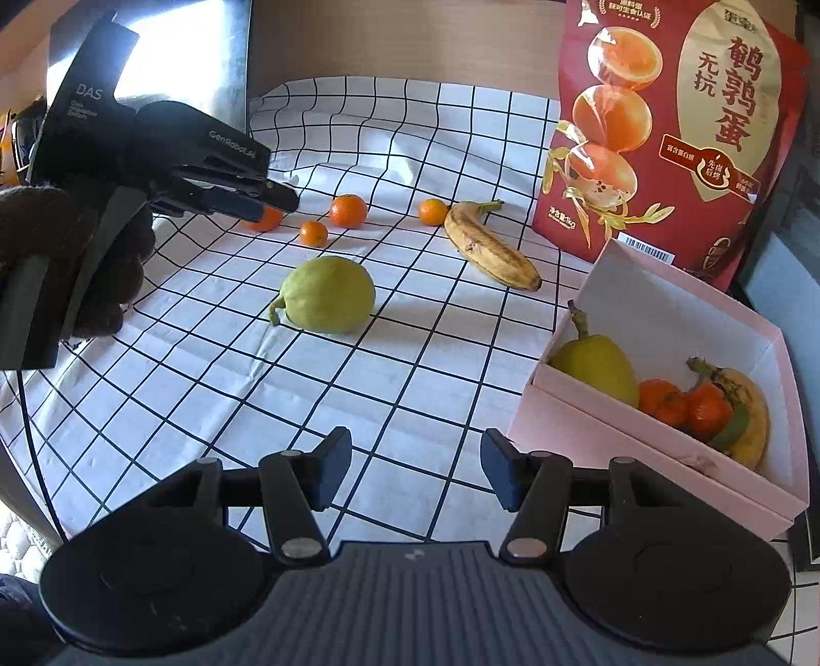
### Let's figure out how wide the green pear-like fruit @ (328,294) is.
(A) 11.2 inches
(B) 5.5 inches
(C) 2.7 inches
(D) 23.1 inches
C

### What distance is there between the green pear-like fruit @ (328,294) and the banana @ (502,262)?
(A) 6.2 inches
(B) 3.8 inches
A

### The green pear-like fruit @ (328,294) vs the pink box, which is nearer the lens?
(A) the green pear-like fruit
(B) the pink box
A

